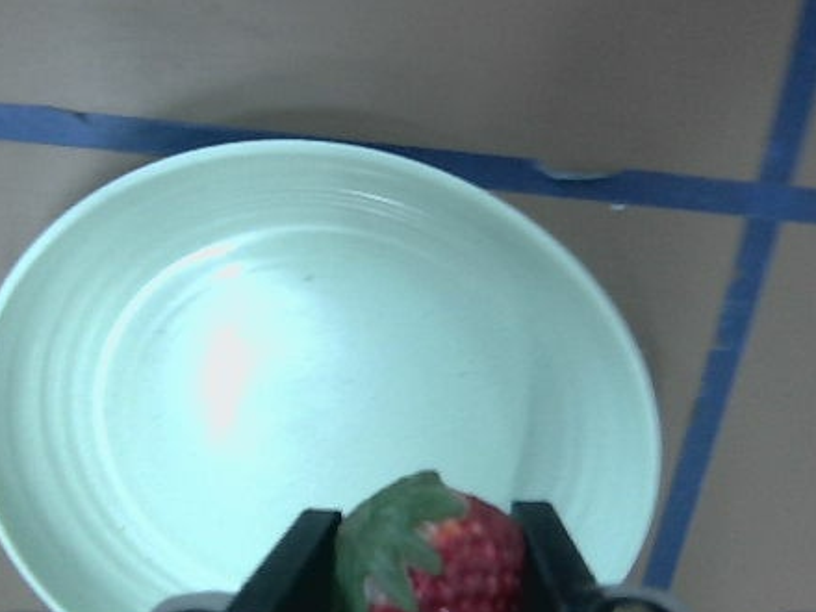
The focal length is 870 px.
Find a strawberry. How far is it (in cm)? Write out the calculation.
Pixel: (429, 559)
Edges: (339, 597), (522, 587)
Size in pixels = sqrt((522 - 339)^2 + (597 - 587)^2) = 183 px
Physical size ≈ 2.8 cm
Depth = focal length * physical size / size in pixels = 870 * 2.8 / 183 = 13.3 cm
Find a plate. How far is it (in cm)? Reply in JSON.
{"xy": [264, 329], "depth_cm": 25.0}
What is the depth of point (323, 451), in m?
0.268
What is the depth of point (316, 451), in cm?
26.8
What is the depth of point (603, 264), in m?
0.243
